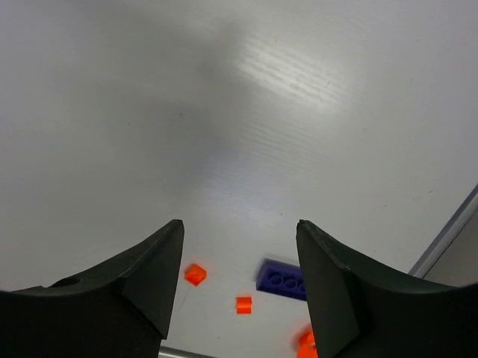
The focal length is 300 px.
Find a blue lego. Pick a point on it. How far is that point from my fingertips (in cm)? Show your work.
Where the fingertips would meet: at (238, 225), depth ≈ 14.9 cm
Blue lego: at (282, 280), depth ≈ 29.2 cm
Forward = object depth - fingertip depth = 29.2 - 14.9 = 14.3 cm
Right of the fingertips ≈ 4.1 cm
Down from the fingertips ≈ 7.5 cm
Total distance = √(forward² + right² + down²) = √(14.3² + 4.1² + 7.5²) = 16.7 cm
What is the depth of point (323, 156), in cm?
25.4
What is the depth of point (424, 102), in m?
0.241
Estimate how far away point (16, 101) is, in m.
0.218
